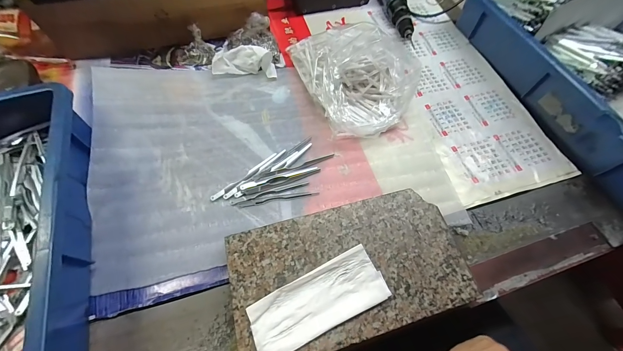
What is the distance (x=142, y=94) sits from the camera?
384 millimetres

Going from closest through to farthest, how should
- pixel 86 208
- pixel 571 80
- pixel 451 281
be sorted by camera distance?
pixel 451 281 < pixel 86 208 < pixel 571 80

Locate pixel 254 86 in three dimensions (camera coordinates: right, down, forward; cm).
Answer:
(-9.3, -14.5, 42.8)

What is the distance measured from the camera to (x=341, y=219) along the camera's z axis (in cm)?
30.0

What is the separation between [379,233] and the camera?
0.293 metres

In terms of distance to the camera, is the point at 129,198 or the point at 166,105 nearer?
the point at 129,198

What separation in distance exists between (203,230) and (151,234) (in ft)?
0.198

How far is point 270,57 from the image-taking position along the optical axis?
0.413 metres

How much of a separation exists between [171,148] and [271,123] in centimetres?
14.5

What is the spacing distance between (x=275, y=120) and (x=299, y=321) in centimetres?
27.0

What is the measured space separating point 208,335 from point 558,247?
414 millimetres

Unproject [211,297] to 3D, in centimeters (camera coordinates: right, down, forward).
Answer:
(-10.9, 13.3, 28.8)

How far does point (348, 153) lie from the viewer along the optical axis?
1.235ft

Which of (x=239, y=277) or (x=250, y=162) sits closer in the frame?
(x=239, y=277)

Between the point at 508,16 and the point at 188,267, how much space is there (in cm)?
59.4

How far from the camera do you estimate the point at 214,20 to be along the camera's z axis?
0.444 m

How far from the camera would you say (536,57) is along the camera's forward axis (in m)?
0.382

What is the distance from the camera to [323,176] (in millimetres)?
359

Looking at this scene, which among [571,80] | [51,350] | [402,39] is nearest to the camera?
[51,350]

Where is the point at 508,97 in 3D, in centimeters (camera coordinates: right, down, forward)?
(32.3, -12.7, 43.1)

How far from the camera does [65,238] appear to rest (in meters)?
0.254

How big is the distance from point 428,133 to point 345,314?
0.926ft
